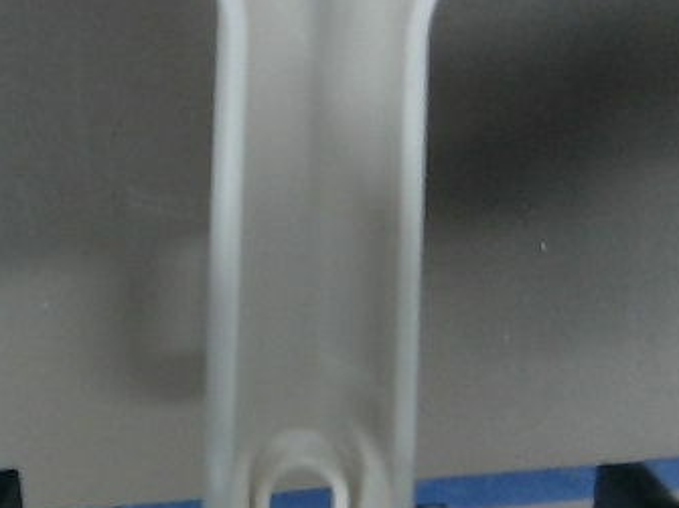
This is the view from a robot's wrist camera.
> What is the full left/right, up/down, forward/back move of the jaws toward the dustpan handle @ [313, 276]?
Right 0.1 cm, up 3.3 cm, forward 1.1 cm.
